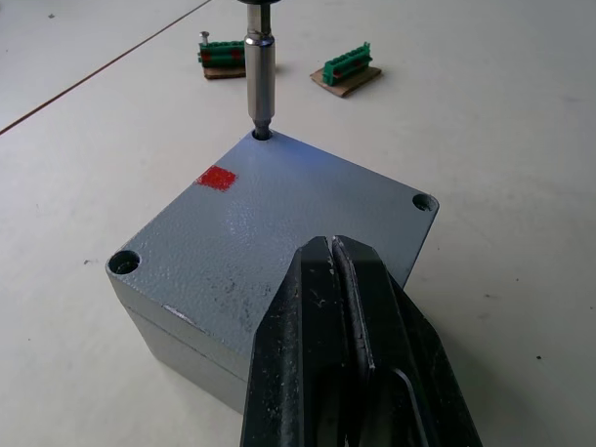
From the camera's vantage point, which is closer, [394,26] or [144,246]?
[144,246]

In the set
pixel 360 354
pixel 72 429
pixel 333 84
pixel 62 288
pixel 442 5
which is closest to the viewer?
pixel 360 354

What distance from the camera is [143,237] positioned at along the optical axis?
0.354 ft

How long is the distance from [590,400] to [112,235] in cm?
20.8

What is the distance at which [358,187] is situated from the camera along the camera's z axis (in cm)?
12.8

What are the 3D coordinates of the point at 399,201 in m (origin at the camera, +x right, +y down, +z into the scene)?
(0.033, -0.007, 0.126)

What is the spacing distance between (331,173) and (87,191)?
131mm

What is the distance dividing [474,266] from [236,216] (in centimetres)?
12.2

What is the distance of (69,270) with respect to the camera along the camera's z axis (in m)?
0.16

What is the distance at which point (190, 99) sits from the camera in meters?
0.25

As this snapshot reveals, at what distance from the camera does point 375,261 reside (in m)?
0.08

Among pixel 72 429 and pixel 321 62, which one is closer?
pixel 72 429

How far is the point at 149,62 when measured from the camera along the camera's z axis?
27.0cm

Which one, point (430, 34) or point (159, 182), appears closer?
point (159, 182)

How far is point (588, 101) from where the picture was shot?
11.23 inches

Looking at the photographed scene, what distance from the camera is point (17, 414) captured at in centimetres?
12.7

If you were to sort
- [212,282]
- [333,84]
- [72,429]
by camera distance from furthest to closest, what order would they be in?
[333,84] → [72,429] → [212,282]

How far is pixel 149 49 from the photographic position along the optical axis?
28.2cm

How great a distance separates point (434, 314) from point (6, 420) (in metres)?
0.16

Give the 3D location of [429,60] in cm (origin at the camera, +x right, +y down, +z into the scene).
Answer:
(10.5, -13.0, 30.5)

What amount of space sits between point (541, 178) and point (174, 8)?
0.32m

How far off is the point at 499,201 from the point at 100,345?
0.674ft

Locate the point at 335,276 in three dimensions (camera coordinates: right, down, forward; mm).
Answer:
(8, 11, 79)
